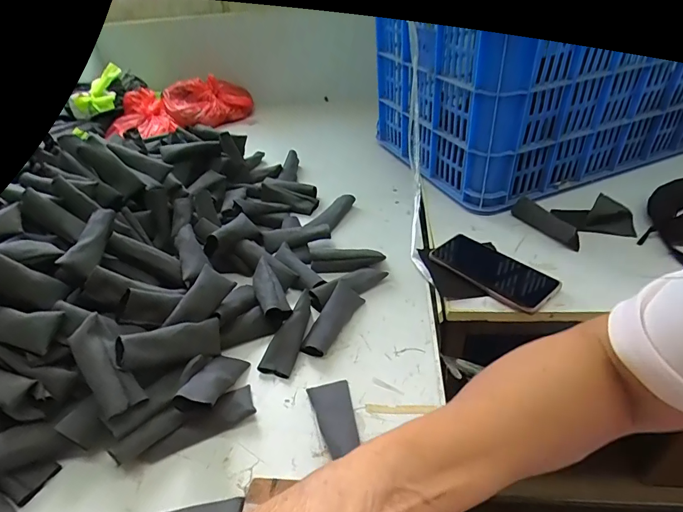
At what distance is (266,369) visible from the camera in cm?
46.8

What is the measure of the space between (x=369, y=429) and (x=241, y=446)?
12.6cm

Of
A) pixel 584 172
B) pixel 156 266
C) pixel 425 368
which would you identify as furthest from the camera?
pixel 584 172

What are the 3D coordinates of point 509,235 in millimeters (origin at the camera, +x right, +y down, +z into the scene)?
(254, -32, 627)

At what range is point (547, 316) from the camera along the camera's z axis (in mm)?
514

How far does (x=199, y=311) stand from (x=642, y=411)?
1.349 feet

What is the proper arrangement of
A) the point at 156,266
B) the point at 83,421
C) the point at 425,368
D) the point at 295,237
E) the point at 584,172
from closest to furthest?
the point at 83,421 < the point at 425,368 < the point at 156,266 < the point at 295,237 < the point at 584,172

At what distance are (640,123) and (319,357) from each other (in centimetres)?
66.0

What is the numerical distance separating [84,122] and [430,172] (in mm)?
819

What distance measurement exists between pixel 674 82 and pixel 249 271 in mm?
743

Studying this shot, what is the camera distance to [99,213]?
0.532 meters

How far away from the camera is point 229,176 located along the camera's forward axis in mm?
807

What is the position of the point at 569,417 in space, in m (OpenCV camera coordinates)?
(0.145, 0.103, 0.263)

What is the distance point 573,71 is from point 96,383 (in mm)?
689

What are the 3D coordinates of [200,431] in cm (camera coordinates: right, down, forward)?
(-13.9, 17.3, 40.8)

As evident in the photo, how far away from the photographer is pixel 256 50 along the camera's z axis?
1.371m

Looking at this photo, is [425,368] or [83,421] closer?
[83,421]

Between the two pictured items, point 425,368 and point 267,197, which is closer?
point 425,368

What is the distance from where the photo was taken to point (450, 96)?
2.408 feet

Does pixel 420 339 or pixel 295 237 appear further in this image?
pixel 295 237

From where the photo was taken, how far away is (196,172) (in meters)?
0.770

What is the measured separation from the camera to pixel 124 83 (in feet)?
3.378

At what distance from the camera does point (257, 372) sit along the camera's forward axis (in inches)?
18.62
